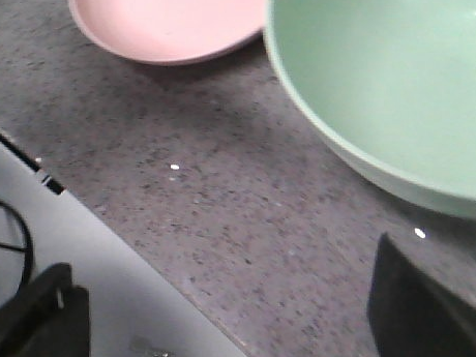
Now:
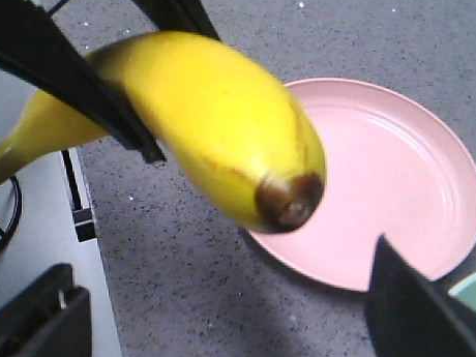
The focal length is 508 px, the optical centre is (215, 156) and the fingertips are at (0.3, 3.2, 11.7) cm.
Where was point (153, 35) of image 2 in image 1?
out of view
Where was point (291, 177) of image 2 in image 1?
out of view
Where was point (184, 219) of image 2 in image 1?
[85, 91]
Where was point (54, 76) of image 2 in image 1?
out of view
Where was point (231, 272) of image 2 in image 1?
[146, 103]
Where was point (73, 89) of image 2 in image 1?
out of view
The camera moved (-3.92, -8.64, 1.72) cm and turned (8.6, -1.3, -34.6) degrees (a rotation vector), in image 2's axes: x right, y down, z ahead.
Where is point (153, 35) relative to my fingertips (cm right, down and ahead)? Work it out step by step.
Match in image 1: out of view, so can't triangulate
Depth by eye ≈ 18.8 cm
Right of the camera = (x − centre x) × depth / focal length = (153 − 215) × 18.8 / 508 = -2.3 cm
Down from the camera = (y − centre y) × depth / focal length = (35 − 156) × 18.8 / 508 = -4.5 cm
From the fingertips = (right, down, depth) − fingertips = (-2.3, -4.5, 18.8) − (0.3, 3.2, 11.7) = (-2.6, -7.7, 7.1) cm
Between the fingers? no
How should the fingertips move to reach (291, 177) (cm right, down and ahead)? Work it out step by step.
Match in image 1: out of view, so can't triangulate
Depth by eye ≈ 11.1 cm
Right of the camera = (x − centre x) × depth / focal length = (291 − 215) × 11.1 / 508 = 1.7 cm
Down from the camera = (y − centre y) × depth / focal length = (177 − 156) × 11.1 / 508 = 0.5 cm
From the fingertips = (right, down, depth) − fingertips = (1.7, 0.5, 11.1) − (0.3, 3.2, 11.7) = (1.4, -2.7, -0.6) cm
Between the fingers? no
